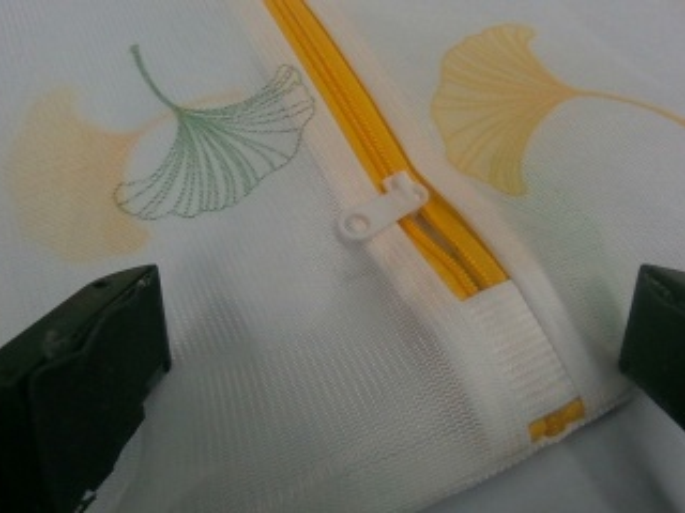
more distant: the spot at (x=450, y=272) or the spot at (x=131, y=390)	The spot at (x=450, y=272)
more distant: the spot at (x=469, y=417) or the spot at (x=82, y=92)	The spot at (x=82, y=92)
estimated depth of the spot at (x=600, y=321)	3 inches
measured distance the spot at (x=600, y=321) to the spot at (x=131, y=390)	3 inches
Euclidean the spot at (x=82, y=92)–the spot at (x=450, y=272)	4 inches
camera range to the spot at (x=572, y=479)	3 inches
